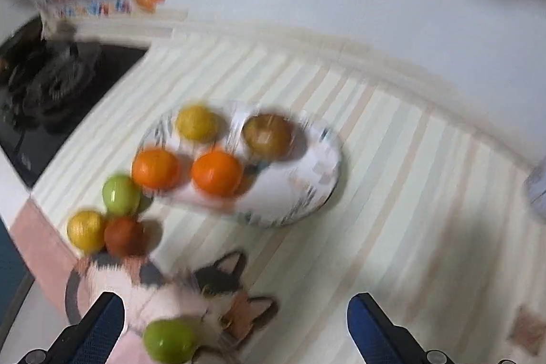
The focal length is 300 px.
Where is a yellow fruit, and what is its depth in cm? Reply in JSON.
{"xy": [196, 122], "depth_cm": 36.0}
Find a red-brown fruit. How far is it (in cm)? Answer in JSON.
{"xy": [124, 237], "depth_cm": 33.4}
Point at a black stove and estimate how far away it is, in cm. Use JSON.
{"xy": [55, 90], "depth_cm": 56.8}
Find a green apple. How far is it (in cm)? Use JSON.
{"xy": [121, 194], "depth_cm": 36.1}
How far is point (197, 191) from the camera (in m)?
0.375
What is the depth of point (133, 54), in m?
0.562
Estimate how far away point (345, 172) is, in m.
0.347
